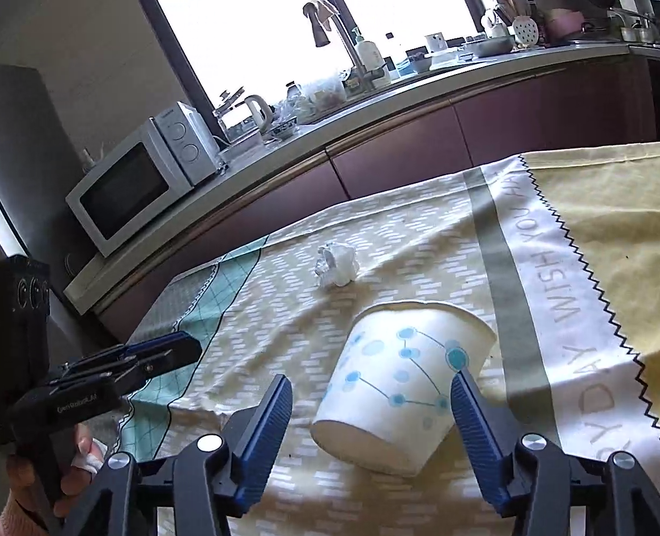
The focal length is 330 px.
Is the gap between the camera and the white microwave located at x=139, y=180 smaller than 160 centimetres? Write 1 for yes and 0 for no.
1
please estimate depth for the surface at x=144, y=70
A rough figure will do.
93 centimetres
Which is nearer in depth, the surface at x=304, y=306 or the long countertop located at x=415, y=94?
The surface at x=304, y=306
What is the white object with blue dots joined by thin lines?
A paper cup
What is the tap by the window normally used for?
It is used to run water into the sink.
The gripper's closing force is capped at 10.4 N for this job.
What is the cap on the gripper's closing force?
10.4 N
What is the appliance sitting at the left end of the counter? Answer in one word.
Microwave
